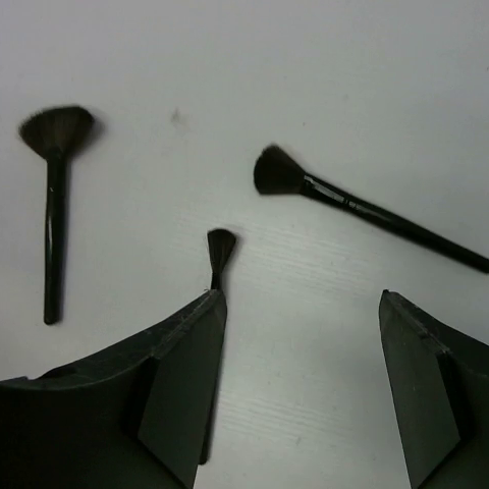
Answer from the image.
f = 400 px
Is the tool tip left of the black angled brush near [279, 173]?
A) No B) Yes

A

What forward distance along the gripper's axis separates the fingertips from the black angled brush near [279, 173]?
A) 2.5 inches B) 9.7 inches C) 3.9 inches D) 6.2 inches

D

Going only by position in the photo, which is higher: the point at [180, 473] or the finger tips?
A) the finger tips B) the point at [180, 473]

A

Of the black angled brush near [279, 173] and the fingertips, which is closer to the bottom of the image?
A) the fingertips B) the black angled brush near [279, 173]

A

